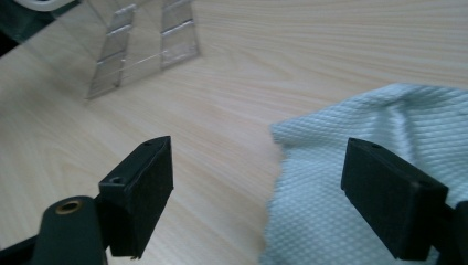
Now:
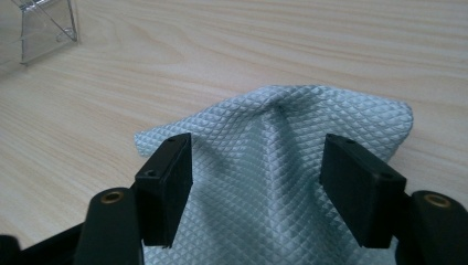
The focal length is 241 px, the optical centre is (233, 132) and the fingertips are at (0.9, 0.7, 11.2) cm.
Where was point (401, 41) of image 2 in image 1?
out of view
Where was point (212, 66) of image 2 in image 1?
[316, 83]
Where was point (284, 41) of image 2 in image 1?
[381, 65]
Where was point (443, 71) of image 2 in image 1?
out of view
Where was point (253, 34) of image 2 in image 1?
[351, 60]
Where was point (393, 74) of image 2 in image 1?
out of view
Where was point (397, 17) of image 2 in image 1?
out of view
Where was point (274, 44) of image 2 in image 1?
[372, 68]
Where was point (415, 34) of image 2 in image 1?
out of view
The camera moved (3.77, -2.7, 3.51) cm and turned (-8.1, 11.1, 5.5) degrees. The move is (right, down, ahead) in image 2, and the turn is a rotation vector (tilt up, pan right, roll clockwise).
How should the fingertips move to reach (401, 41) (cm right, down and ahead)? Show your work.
Same point in image 1: out of view, so can't triangulate
Depth: about 13.5 cm
Right of the camera = (x - centre x) * depth / focal length = (401 - 233) * 13.5 / 241 = 9.4 cm
Down from the camera = (y - centre y) * depth / focal length = (41 - 132) * 13.5 / 241 = -5.1 cm
Offset = (right, down, depth) - fingertips = (9.4, -5.1, 13.5) - (0.9, 0.7, 11.2) = (8.5, -5.8, 2.3) cm
Between the fingers? no
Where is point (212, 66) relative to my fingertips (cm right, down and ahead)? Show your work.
Same point in image 1: (316, 83)
Lens distortion: small
Without the rotation = (316, 83) rotated by (8.1, -11.1, -5.5) degrees = (262, 44)
Parallax in x = 262 - 212 = 50 px
Pixels from centre = 262 - 233 = 29 px
Depth = (focal length * move right - pixels from centre * move ahead) / parallax = (241 * 3.77 - 29 * 3.51) / 50 = (908.57 - 101.79) / 50 = 806.78 / 50 = 16.1 cm
Right of the camera = (x - centre x) * depth / focal length = (212 - 233) * 16.1 / 241 = -1.4 cm
Down from the camera = (y - centre y) * depth / focal length = (66 - 132) * 16.1 / 241 = -4.4 cm
Offset = (right, down, depth) - fingertips = (-1.4, -4.4, 16.1) - (0.9, 0.7, 11.2) = (-2.3, -5.1, 4.9) cm
Between the fingers? no
